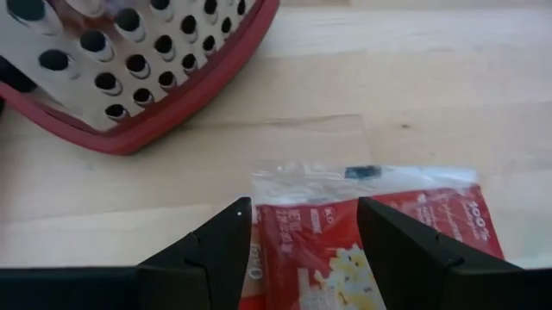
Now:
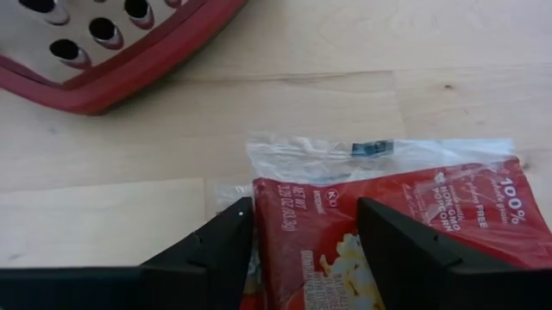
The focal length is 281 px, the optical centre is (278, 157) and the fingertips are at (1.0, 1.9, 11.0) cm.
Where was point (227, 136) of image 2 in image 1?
[229, 170]
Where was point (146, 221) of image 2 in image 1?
[163, 241]
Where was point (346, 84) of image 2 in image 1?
[323, 126]
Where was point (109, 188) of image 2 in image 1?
[134, 213]
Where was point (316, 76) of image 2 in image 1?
[300, 119]
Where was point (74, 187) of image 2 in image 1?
[106, 213]
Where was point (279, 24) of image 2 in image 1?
[270, 79]
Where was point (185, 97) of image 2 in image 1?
[195, 139]
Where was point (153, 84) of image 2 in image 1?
[170, 130]
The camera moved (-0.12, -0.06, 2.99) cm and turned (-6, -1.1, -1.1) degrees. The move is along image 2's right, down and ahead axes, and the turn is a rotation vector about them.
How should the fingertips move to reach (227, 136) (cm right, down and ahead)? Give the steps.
Same point in image 1: (229, 170)
Lens distortion: small
Corrected for the turn = (229, 170) rotated by (6, 1.1, 1.1) degrees = (235, 140)
Parallax in x = 235 - 227 = 8 px, too small to triangulate
Depth by eye ~ 12.1 cm
Right of the camera = (x - centre x) * depth / focal length = (227 - 278) * 12.1 / 281 = -2.2 cm
Down from the camera = (y - centre y) * depth / focal length = (136 - 157) * 12.1 / 281 = -0.9 cm
Offset = (right, down, depth) - fingertips = (-2.2, -0.9, 12.1) - (1.0, 1.9, 11.0) = (-3.2, -2.8, 1.1) cm
Is that point where the fingertips would close? no
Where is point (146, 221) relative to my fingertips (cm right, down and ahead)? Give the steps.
Same point in image 1: (163, 241)
Lens distortion: small
Corrected for the turn = (163, 241) rotated by (6, 1.1, 1.1) degrees = (171, 207)
Parallax in x = 171 - 146 = 25 px
Pixels from centre = 171 - 278 = -107 px
Depth = (focal length * move right - pixels from centre * move ahead) / parallax = (281 * (-0.12) - (-107) * 2.99) / 25 = (-33.72 - (-319.93)) / 25 = 286.21 / 25 = 11.4 cm
Right of the camera = (x - centre x) * depth / focal length = (146 - 278) * 11.4 / 281 = -5.4 cm
Down from the camera = (y - centre y) * depth / focal length = (221 - 157) * 11.4 / 281 = 2.6 cm
Offset = (right, down, depth) - fingertips = (-5.4, 2.6, 11.4) - (1.0, 1.9, 11.0) = (-6.4, 0.7, 0.4) cm
Is that point where the fingertips would close? no
